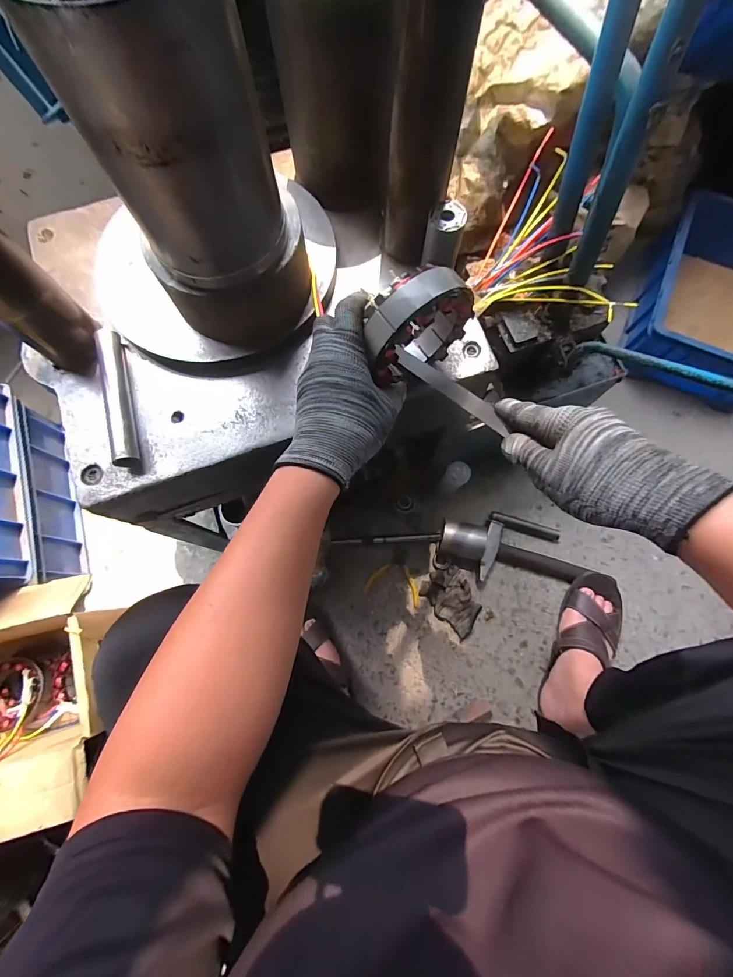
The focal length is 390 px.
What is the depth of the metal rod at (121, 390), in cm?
40.7
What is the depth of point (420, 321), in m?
0.337
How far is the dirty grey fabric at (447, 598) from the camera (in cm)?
77.7
